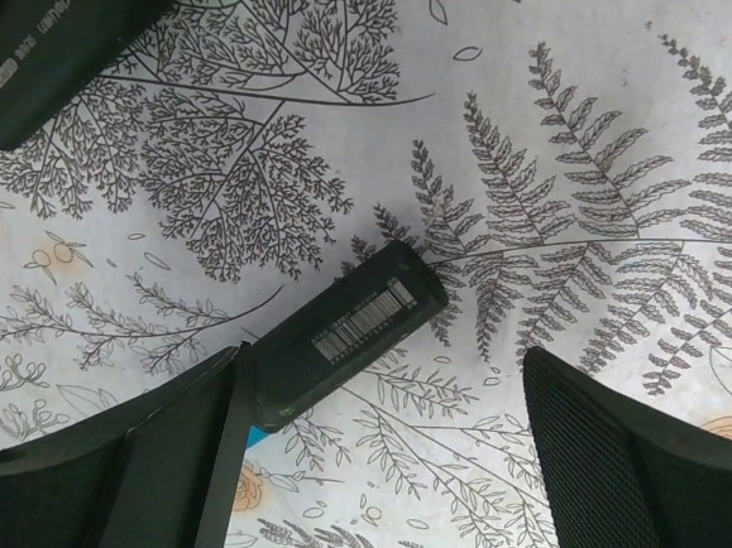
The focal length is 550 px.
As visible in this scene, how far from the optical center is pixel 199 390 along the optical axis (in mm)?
109

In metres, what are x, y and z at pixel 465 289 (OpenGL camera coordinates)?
(0.029, -0.005, -0.157)

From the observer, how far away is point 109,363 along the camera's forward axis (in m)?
0.195

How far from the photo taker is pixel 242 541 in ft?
0.717

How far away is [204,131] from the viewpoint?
155mm

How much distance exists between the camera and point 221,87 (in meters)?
0.149

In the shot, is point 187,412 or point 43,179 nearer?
point 187,412

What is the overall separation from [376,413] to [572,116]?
109 millimetres

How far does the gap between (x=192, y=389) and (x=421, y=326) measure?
77mm

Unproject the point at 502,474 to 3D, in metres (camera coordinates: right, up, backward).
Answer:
(0.046, -0.068, -0.180)

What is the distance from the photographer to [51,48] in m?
0.139

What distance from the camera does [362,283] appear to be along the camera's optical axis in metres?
0.153

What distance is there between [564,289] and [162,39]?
128mm

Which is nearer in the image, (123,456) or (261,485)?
(123,456)

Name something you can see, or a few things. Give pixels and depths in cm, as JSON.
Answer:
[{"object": "black marker", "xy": [355, 335], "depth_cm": 15.5}]

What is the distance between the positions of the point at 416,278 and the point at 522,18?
0.069m

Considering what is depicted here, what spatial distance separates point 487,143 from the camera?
140 millimetres

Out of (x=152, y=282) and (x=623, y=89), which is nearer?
(x=623, y=89)
